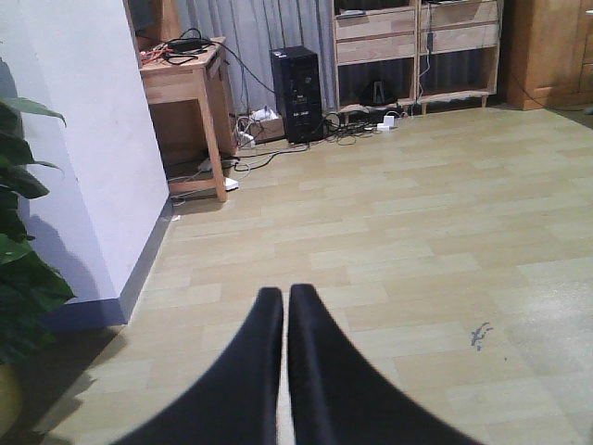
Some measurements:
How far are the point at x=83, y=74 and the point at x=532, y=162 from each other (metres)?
2.07 m

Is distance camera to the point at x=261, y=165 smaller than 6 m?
yes

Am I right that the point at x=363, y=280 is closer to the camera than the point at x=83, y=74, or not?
no

